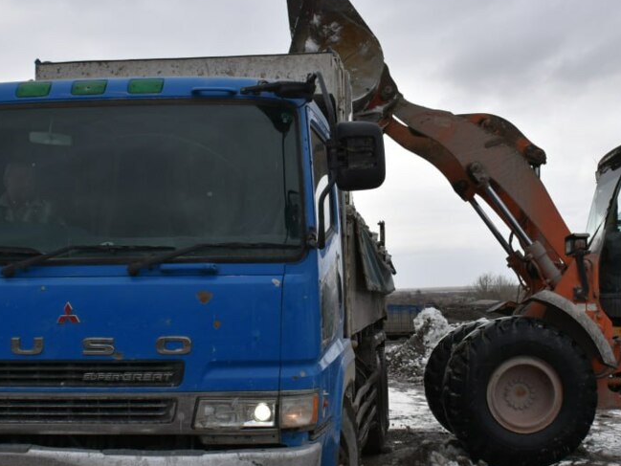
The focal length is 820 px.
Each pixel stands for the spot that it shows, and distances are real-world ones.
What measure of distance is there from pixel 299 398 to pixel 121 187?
1.34 metres

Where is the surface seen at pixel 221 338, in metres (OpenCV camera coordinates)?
(-0.40, 0.47, 3.69)

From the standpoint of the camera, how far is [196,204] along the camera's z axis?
3968 millimetres

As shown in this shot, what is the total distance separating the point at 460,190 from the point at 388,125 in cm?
102

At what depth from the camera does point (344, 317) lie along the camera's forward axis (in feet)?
16.7

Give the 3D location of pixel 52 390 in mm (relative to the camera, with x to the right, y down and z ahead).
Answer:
(-1164, 714, 3750)

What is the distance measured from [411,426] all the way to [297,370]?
663 cm

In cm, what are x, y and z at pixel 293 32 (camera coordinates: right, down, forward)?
(-16, -193, 794)

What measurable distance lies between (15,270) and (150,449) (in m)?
1.02

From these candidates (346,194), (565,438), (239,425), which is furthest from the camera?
(565,438)

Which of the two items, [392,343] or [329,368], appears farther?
[392,343]

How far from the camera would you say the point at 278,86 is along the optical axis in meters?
4.02

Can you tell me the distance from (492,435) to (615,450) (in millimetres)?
1878

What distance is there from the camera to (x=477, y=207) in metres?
8.38

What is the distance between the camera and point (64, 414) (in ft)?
12.3

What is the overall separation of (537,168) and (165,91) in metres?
5.06

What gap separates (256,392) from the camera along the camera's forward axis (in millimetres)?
3660

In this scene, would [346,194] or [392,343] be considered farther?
[392,343]

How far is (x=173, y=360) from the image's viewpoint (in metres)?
3.71

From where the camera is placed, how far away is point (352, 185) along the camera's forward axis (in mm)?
4182

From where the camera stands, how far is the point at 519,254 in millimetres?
8283

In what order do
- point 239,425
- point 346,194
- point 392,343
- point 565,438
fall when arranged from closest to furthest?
point 239,425
point 346,194
point 565,438
point 392,343
